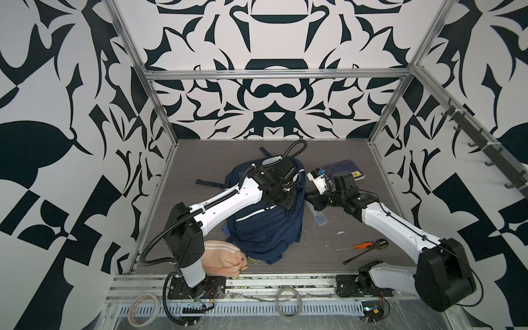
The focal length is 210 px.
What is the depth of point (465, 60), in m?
0.71
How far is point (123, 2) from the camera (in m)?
0.77
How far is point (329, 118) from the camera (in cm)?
118.5
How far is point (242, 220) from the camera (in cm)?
83.8
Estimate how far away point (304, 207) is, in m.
0.81
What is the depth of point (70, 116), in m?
0.60
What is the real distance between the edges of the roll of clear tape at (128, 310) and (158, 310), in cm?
10.1
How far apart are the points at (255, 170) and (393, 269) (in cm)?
47.3
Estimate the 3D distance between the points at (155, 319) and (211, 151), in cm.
78.4
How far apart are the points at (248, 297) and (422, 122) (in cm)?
99.2
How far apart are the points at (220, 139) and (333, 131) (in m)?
0.69
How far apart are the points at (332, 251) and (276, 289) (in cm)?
26.9
